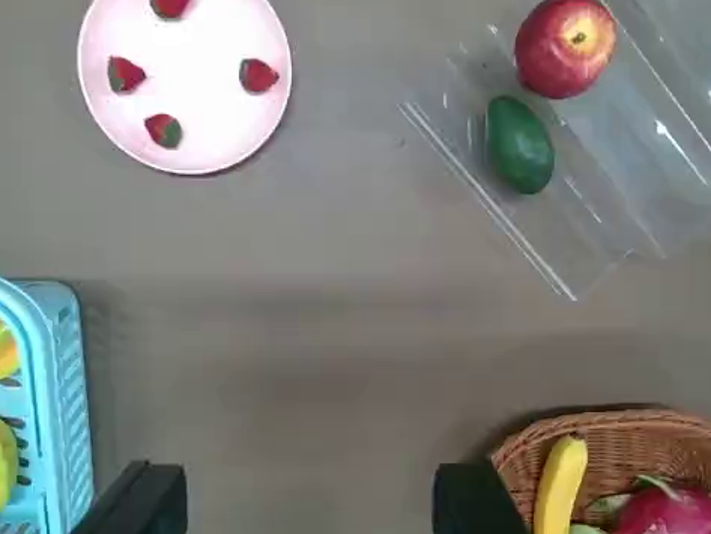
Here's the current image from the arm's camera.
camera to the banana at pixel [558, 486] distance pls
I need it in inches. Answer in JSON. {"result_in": 24.9}
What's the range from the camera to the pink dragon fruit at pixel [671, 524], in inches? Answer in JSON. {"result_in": 24.2}
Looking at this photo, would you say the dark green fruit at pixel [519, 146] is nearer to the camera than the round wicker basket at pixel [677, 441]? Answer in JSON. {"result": true}
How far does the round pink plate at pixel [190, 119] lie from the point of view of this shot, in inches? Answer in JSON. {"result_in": 22.7}
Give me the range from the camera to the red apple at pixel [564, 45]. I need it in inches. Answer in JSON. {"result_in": 18.0}
